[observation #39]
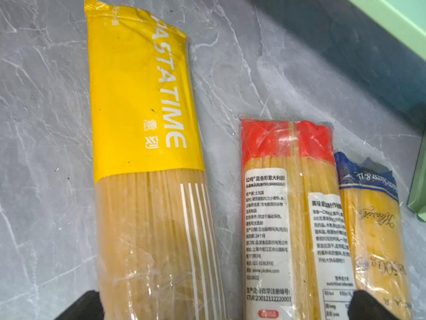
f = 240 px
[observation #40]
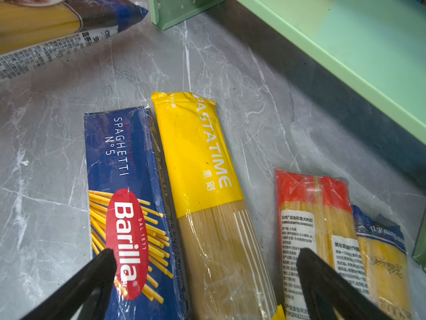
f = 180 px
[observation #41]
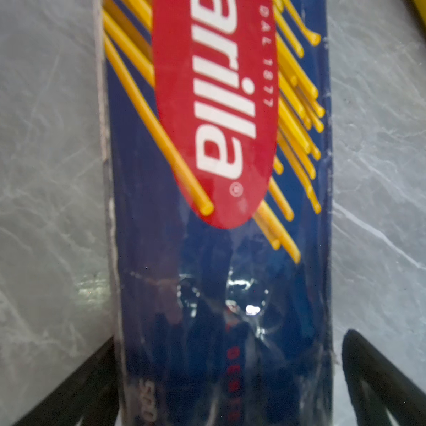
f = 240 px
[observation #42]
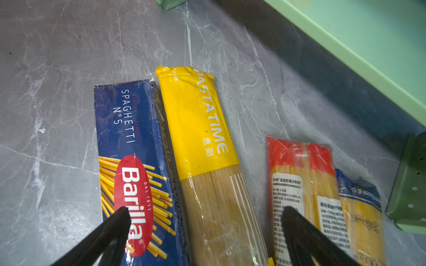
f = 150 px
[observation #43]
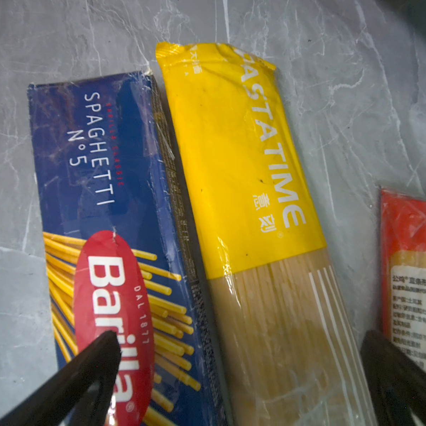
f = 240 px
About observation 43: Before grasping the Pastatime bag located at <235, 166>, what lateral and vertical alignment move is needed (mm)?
Correction is 3 mm left and 42 mm up.
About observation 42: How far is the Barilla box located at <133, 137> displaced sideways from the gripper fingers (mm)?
Maybe 79 mm left.
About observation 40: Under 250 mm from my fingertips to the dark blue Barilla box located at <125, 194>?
Yes
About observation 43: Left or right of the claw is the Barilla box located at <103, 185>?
Going by the photo, left.
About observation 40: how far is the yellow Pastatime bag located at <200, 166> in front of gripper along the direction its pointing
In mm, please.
That'd be 112 mm.
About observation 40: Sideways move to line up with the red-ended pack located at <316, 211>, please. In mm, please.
Something like 122 mm right.
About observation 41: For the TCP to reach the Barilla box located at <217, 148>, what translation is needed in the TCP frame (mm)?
Travel 4 mm left, 74 mm up and 2 mm back.
